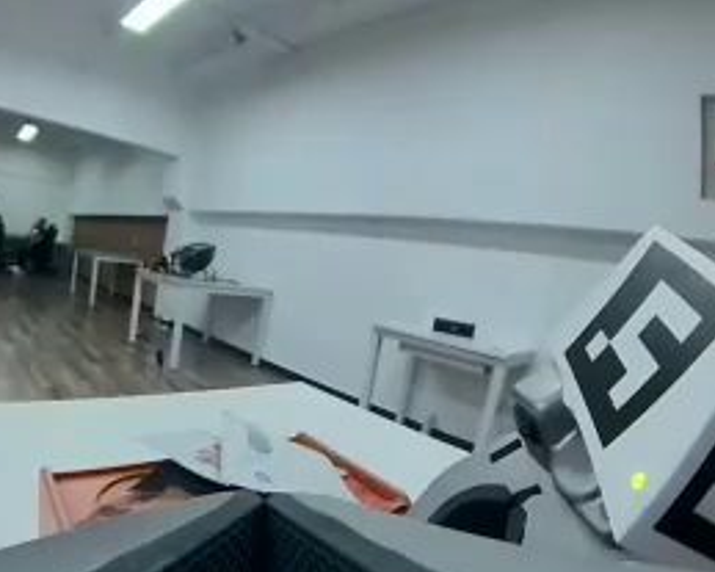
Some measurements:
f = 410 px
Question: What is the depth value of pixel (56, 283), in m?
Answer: 4.970 metres.

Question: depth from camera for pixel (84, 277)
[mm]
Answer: 5258 millimetres.

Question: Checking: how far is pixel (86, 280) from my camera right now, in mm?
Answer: 5260 millimetres.

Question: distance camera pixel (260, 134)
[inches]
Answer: 148.6 inches.

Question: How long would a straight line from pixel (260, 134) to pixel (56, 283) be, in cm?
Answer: 385.9 centimetres.

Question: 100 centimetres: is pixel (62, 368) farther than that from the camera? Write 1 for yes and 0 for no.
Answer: 1

